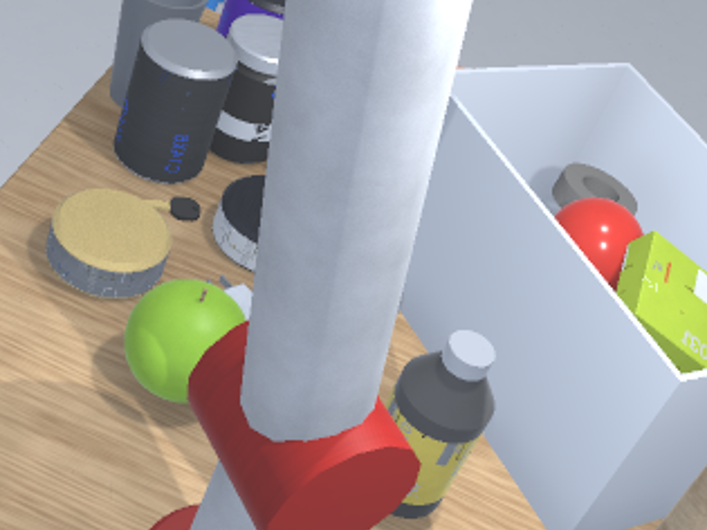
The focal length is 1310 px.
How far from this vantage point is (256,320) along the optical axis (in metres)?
0.568

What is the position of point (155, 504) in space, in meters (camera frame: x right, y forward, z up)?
(-0.120, 0.798, -0.146)

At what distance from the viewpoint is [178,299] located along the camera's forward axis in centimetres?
82.6

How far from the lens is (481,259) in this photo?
91.6 centimetres

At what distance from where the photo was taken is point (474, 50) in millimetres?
2878

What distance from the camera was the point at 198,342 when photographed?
32.09 inches

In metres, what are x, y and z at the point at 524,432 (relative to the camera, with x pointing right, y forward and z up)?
(0.116, 0.898, -0.114)

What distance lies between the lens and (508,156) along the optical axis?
41.60 inches

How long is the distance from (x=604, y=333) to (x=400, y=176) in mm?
373

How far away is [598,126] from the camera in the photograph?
1.081 m

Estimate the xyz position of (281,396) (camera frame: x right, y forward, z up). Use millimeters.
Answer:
(-32, 582, -58)

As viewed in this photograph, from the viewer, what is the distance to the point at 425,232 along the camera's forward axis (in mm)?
967

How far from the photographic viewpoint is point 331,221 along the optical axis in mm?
496
